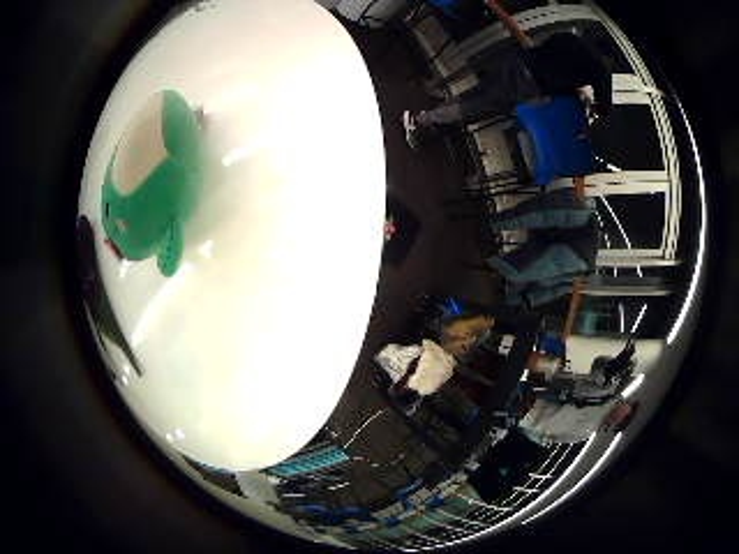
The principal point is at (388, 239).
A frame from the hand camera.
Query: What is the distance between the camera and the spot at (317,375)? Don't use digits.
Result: One hundred fifty-two millimetres.
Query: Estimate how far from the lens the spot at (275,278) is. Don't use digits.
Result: One hundred forty millimetres.
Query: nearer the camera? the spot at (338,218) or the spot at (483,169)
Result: The spot at (338,218).
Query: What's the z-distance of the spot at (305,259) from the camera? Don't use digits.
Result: One hundred fifty-eight millimetres.
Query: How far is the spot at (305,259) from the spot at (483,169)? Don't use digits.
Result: One thousand eight hundred sixty-two millimetres.
